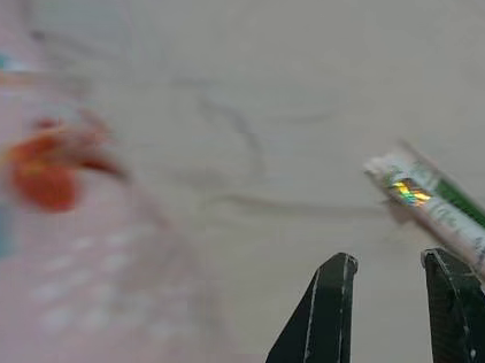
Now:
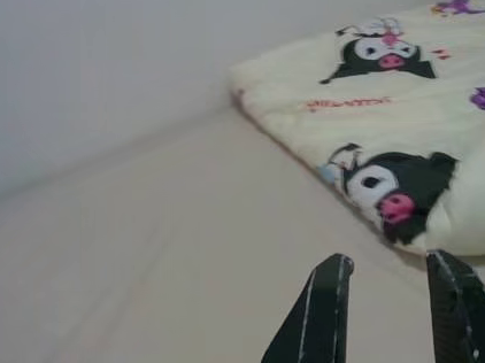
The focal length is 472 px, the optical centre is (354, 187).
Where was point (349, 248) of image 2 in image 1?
out of view
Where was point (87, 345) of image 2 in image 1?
[209, 35]
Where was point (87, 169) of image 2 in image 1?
out of view
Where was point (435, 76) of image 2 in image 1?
out of view
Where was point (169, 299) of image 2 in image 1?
[291, 17]
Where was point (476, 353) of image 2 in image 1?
on the gripper
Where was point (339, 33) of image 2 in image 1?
out of view
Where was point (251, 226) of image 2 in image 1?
out of view
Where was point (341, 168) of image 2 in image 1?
out of view
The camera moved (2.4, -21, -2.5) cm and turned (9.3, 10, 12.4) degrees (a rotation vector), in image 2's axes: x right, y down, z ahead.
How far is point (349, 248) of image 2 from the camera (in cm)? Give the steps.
In image 1: out of view, so can't triangulate
Estimated depth ≈ 59.5 cm
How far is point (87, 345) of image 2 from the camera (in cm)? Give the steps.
In image 1: (209, 35)
Lens distortion: small
Corrected for the turn = (209, 35) rotated by (-9.3, -10, -12.4) degrees = (97, 152)
Disparity in y = 152 - 345 = -193 px
Pixels from centre = 152 - 187 = -35 px
Depth = (focal length * move down - pixels from centre * move ahead) / disparity = (472 * (-21) - (-35) * (-2.5)) / (-193) = (-9912 - 87.5) / (-193) = -9999.5 / (-193) = 51.8 cm
